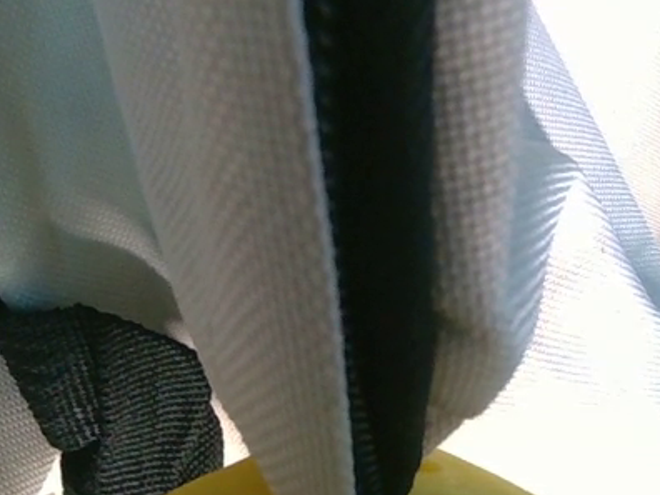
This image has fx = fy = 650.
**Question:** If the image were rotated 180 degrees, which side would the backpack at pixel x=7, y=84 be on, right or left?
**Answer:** right

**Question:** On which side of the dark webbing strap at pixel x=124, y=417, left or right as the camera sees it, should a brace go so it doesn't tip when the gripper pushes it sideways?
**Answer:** left

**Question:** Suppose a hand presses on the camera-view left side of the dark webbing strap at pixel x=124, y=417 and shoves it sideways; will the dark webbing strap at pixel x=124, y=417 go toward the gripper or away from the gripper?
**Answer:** toward the gripper

